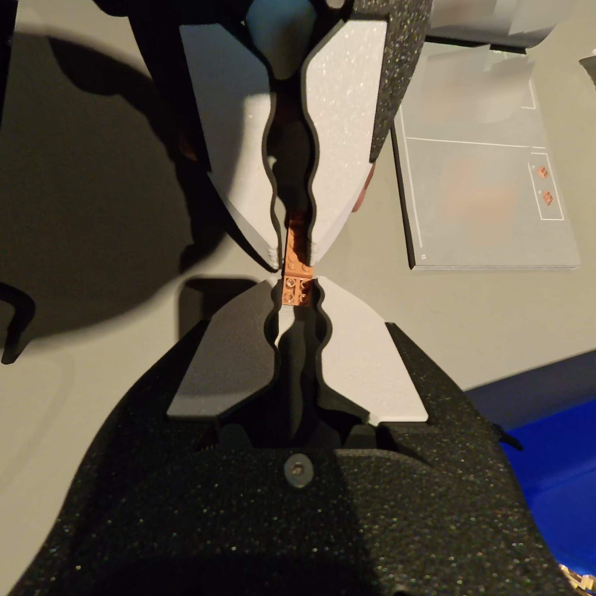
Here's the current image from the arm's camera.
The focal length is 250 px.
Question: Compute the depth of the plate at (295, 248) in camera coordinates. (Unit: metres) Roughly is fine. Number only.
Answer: 0.14

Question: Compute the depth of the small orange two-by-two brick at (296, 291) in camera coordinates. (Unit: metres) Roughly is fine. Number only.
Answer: 0.14

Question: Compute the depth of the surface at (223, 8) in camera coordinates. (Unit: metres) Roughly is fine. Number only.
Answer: 0.08

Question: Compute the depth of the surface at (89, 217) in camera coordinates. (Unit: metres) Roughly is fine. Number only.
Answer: 0.14

